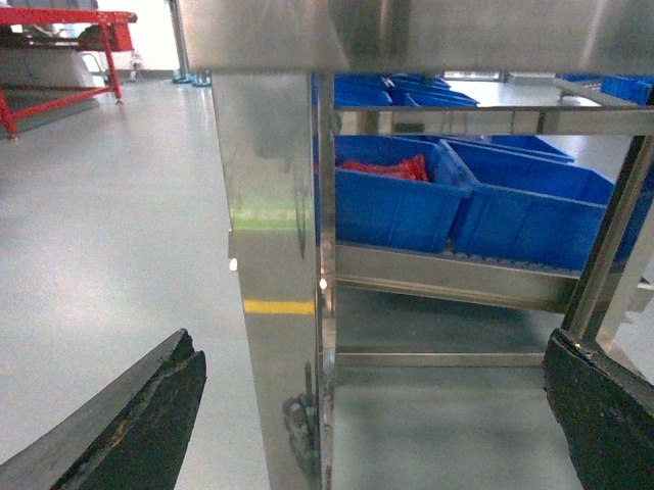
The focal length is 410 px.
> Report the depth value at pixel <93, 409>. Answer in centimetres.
About 7.1 cm
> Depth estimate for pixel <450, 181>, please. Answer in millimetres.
About 957 mm
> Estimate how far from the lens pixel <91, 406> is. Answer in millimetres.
About 73 mm
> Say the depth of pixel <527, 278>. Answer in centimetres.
About 91.3 cm
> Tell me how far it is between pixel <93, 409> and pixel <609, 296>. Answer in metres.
About 0.926 m
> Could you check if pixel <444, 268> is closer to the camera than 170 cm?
Yes
